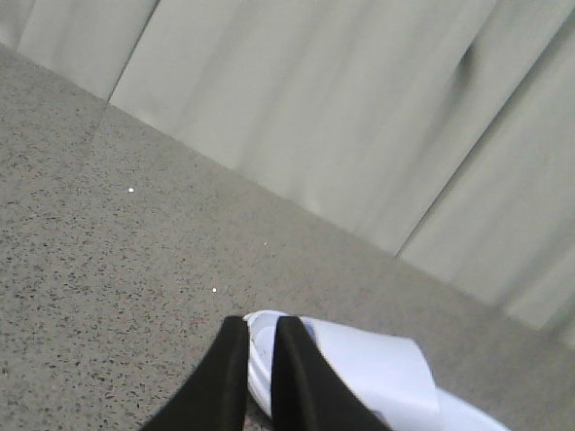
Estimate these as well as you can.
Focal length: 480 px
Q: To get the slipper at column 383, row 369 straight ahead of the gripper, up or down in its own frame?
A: down
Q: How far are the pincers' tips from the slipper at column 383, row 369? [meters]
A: 0.208 m
